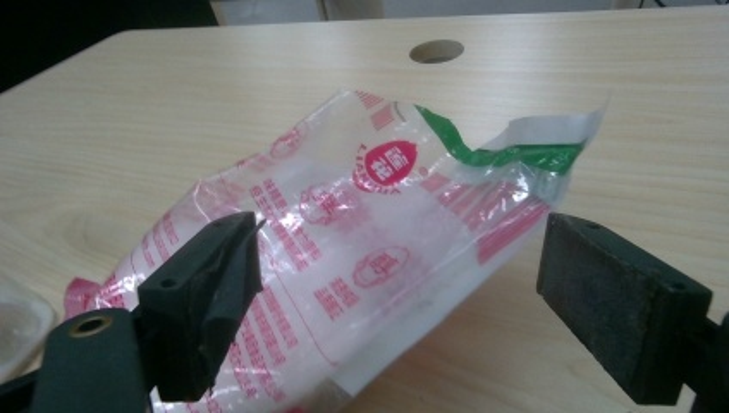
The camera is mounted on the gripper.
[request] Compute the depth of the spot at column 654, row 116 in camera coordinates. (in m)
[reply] around 0.230 metres
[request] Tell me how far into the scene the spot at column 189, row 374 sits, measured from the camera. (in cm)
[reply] around 6.5 centimetres
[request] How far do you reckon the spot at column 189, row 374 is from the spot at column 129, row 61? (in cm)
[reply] around 52.6 centimetres
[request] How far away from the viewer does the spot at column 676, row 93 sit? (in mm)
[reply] around 240 millimetres
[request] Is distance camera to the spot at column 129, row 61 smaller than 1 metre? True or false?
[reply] true
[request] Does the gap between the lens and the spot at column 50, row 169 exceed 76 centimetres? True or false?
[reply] false
